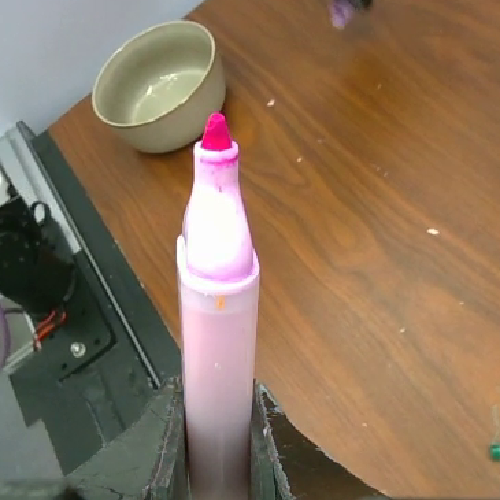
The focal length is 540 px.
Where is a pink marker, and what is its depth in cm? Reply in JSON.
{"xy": [218, 265], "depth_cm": 9.0}
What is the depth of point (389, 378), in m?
0.399
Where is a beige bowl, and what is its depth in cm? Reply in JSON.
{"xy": [156, 92], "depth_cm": 61.1}
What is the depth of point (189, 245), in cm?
9.2
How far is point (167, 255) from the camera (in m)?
0.528
